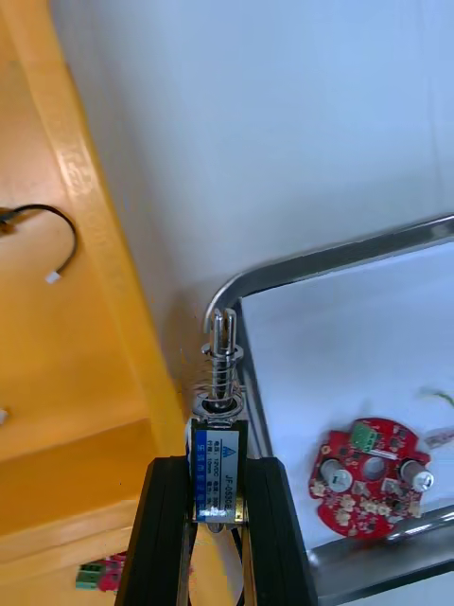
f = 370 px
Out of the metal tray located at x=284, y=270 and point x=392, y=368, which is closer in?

the metal tray located at x=284, y=270

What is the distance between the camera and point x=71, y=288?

0.227 meters

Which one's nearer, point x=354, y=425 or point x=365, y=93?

point x=365, y=93

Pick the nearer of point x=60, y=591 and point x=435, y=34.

point x=435, y=34

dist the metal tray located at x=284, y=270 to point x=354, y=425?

0.136 meters

